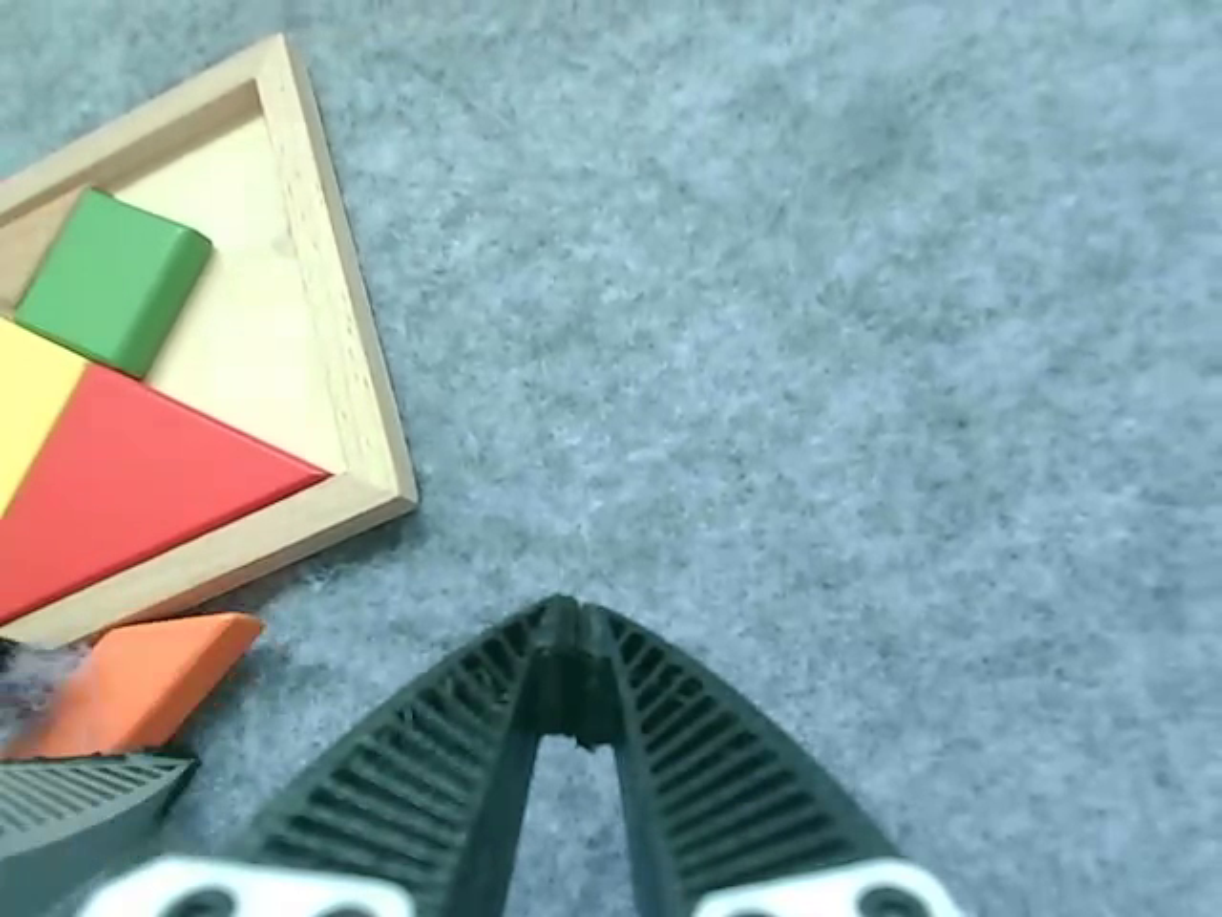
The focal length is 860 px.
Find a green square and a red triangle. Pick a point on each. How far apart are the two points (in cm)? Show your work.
Green square: at (117, 277), depth ≈ 19.1 cm
Red triangle: at (134, 476), depth ≈ 17.5 cm
Difference across the image ≈ 4.5 cm
Depth difference = 19.1 - 17.5 = 1.6 cm
Distance = √(difference across the image² + depth difference²) = √(4.5² + 1.6²) = 4.8 cm
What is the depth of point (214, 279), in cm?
19.5
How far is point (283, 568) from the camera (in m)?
0.172
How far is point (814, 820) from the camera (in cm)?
8.6
